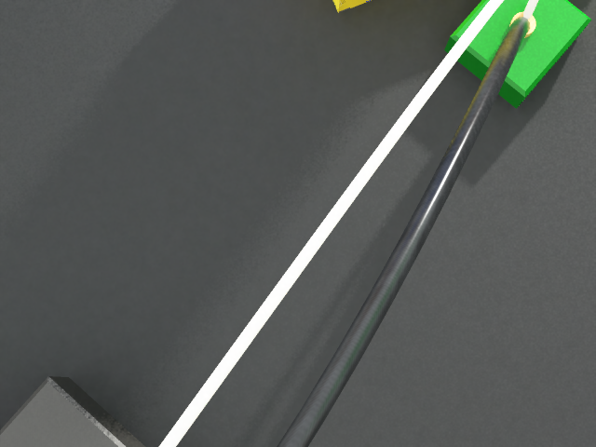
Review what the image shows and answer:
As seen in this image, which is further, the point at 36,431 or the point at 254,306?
the point at 254,306

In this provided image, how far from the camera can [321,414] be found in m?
0.335

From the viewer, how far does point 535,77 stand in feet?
1.718

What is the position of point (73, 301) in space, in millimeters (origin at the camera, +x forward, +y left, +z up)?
(530, 120, -41)

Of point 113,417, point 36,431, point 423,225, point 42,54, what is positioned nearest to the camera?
point 423,225

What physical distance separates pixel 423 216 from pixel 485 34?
0.187 meters

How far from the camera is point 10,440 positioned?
1.550 ft

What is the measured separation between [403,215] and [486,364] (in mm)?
90

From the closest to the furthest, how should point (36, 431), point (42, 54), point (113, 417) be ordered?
point (36, 431) < point (113, 417) < point (42, 54)

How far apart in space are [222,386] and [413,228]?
7.52 inches

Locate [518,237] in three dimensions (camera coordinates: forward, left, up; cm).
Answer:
(53.5, -11.9, -0.7)

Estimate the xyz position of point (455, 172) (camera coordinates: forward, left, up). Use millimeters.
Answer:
(394, -62, 20)

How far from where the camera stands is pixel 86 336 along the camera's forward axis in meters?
0.527

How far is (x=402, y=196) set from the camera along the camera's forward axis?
0.539m

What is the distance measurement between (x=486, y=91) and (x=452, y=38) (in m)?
0.110

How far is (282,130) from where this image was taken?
0.546 m

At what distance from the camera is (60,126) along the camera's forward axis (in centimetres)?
54.6

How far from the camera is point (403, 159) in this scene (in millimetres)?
543

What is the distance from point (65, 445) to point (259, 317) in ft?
0.569

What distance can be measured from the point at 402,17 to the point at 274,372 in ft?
0.685

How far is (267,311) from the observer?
0.349 meters

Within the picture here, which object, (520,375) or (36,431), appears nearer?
(36,431)

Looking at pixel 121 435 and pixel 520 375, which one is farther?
pixel 520 375
